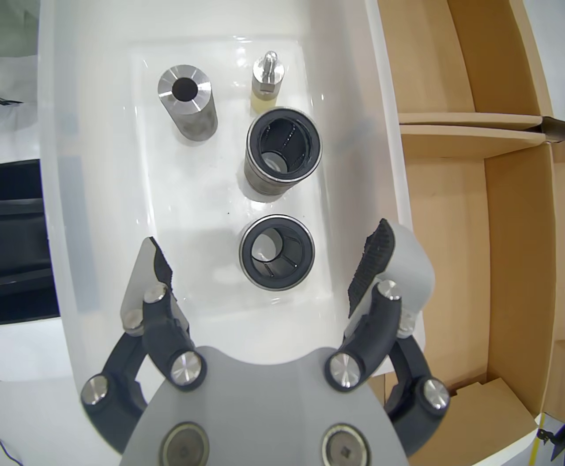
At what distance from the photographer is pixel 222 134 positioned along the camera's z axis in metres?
0.204

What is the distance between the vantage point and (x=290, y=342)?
21.3 centimetres

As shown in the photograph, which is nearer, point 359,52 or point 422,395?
point 422,395

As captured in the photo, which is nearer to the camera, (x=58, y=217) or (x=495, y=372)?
(x=58, y=217)

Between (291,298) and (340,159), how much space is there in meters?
0.141

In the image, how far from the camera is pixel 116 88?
0.184 metres

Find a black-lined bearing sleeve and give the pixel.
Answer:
(277, 252)

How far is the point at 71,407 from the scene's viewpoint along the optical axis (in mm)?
186

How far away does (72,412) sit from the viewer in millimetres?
186

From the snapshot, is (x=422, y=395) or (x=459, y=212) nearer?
(x=422, y=395)

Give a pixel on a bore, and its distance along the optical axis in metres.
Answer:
(185,89), 0.153 metres

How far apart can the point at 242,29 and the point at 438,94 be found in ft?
0.768

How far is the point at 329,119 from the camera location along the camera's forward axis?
19.0 cm

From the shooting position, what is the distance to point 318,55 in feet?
0.624

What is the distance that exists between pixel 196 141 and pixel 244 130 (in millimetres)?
47

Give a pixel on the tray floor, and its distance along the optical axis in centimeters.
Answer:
(202, 212), 20.2 centimeters

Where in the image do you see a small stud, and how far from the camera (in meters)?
(265,81), 0.164 meters

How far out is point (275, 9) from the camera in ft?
0.599

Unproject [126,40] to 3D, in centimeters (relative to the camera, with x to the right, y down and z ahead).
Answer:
(-14.2, -17.4, 18.4)

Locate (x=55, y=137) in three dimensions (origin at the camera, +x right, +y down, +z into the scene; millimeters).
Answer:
(-112, -44, 99)

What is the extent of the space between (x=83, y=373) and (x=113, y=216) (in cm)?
13.2
